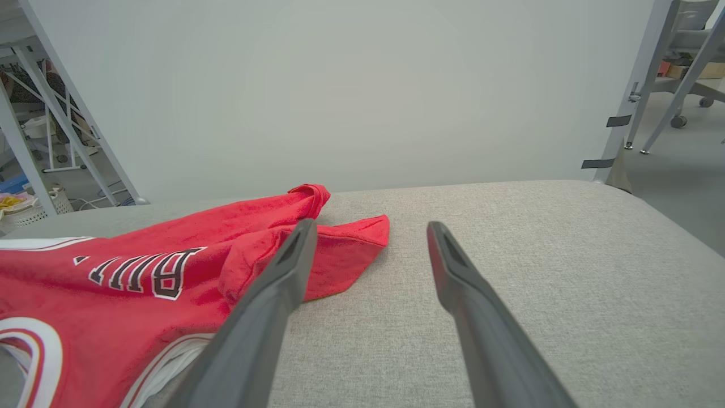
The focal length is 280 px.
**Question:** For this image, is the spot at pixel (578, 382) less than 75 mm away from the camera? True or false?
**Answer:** false

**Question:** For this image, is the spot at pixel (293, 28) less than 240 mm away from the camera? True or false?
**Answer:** false

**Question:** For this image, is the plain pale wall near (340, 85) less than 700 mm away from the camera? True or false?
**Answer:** true

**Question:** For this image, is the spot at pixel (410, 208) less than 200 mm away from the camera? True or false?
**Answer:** false

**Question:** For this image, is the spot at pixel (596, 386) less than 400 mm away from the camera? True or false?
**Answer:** true

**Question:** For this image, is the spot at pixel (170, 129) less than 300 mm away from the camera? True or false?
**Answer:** false

